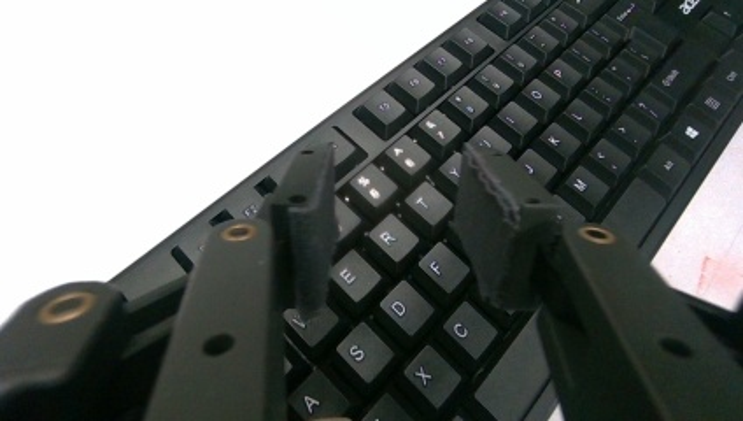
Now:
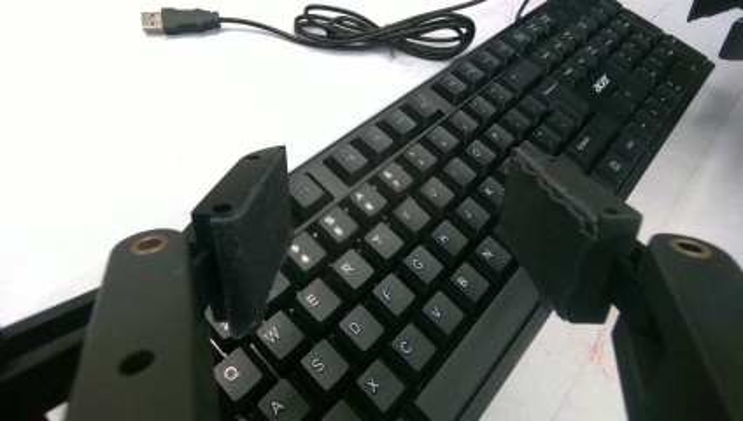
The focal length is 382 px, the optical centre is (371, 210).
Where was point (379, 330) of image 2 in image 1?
[428, 311]
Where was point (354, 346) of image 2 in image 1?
[399, 330]
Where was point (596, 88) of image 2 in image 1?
[684, 9]
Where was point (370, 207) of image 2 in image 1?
[411, 164]
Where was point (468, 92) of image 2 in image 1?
[523, 22]
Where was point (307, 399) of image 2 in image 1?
[346, 392]
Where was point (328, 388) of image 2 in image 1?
[370, 381]
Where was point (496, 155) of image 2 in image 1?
[561, 96]
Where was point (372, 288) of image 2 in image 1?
[417, 260]
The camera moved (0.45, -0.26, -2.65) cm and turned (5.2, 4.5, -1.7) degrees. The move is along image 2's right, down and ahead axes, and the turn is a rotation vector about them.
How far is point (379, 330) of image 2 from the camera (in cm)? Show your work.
Same point in image 1: (428, 311)
Lens distortion: small
Without the rotation = (428, 311) rotated by (-5.2, -4.5, 1.7) degrees = (395, 349)
Disparity in y = 349 - 330 = 19 px
Pixels from centre = 349 - 210 = 139 px
Depth = (focal length * move down - pixels from centre * move ahead) / disparity = (382 * (-0.26) - 139 * (-2.65)) / 19 = (-99.32 - (-368.35)) / 19 = 269.03 / 19 = 14.2 cm
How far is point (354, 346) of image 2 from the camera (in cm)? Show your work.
Same point in image 1: (399, 330)
Lens distortion: small
Without the rotation = (399, 330) rotated by (-5.2, -4.5, 1.7) degrees = (365, 369)
Disparity in y = 369 - 346 = 23 px
Pixels from centre = 369 - 210 = 159 px
Depth = (focal length * move down - pixels from centre * move ahead) / disparity = (382 * (-0.26) - 159 * (-2.65)) / 23 = (-99.32 - (-421.35)) / 23 = 322.03 / 23 = 14.0 cm
